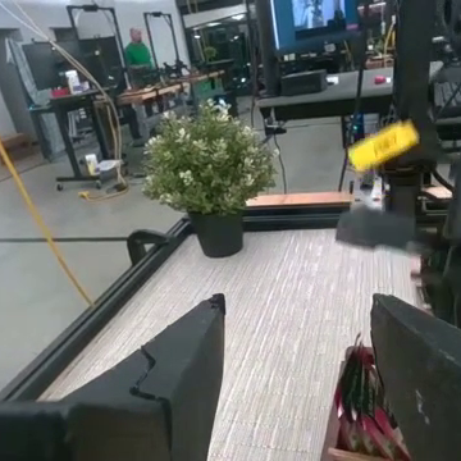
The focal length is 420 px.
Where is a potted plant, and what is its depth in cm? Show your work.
Location: (210, 168)
Opposite edges: (176, 208), (254, 130)
Apparent size = √((254 - 176)² + (208 - 130)²) = 110 px
Physical size ≈ 15.0 cm
Depth = focal length · physical size / apparent size = 420 · 15.0 / 110 = 57.3 cm
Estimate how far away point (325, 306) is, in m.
0.477
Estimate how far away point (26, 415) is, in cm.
3.5
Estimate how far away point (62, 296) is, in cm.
236.3
